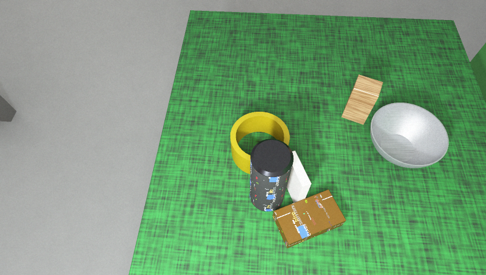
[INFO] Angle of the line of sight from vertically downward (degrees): 31
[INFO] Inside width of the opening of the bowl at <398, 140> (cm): 11.4
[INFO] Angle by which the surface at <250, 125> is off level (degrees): 90
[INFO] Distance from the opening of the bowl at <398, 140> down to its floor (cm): 4.7
